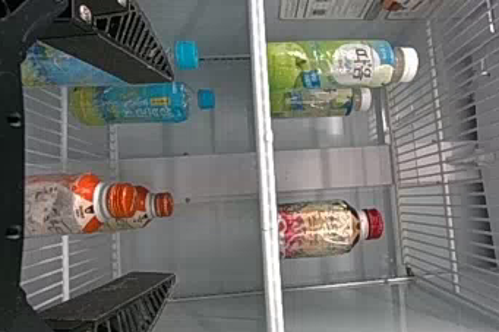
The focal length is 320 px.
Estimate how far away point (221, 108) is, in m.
0.664
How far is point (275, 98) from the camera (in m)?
0.491
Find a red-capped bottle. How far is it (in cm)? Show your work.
Position in the image: (319, 227)
Edge pixels: (329, 200), (332, 254)
Apparent size = √((332 - 329)² + (254 - 200)²) = 54 px
Actual size ≈ 6.2 cm
Distance from the camera = focal length × actual size / apparent size = 320 × 6.2 / 54 = 36.7 cm
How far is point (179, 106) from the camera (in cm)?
48.4
